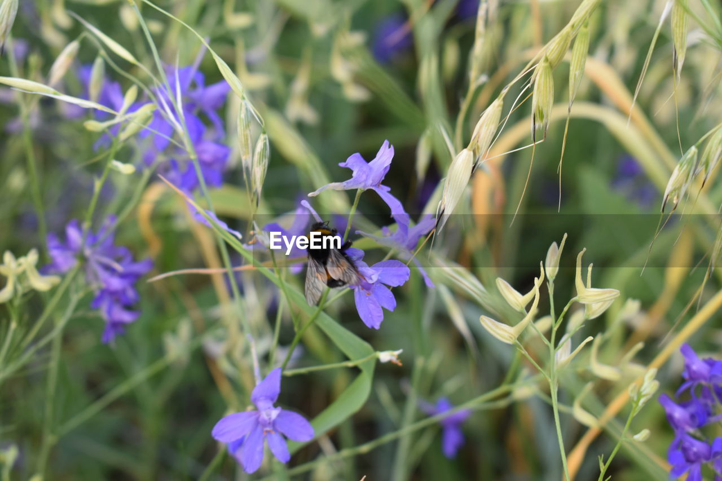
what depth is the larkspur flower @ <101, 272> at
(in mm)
about 293 millimeters
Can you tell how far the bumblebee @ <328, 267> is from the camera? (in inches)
about 8.8 inches
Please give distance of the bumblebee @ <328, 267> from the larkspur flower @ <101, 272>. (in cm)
about 9.6 centimeters
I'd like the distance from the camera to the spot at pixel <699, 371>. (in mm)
about 248 millimeters
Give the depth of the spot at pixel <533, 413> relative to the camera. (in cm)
about 39.1 centimeters
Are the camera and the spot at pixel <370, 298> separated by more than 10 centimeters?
yes
